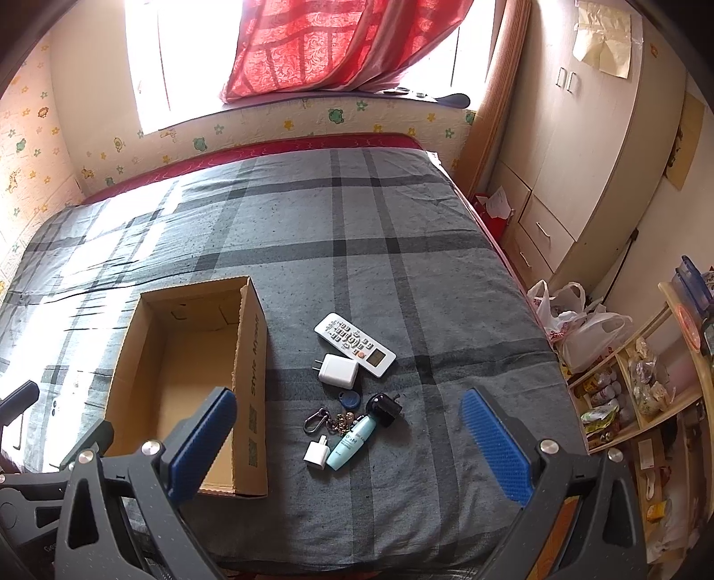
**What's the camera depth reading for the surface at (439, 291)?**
About 0.51 m.

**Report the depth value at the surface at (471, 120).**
About 1.09 m.

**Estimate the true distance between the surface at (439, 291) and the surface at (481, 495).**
About 0.37 m.

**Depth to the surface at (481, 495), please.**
About 0.28 m.

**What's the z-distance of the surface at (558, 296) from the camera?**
About 0.98 m.

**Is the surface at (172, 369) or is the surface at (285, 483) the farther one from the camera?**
The surface at (172, 369).

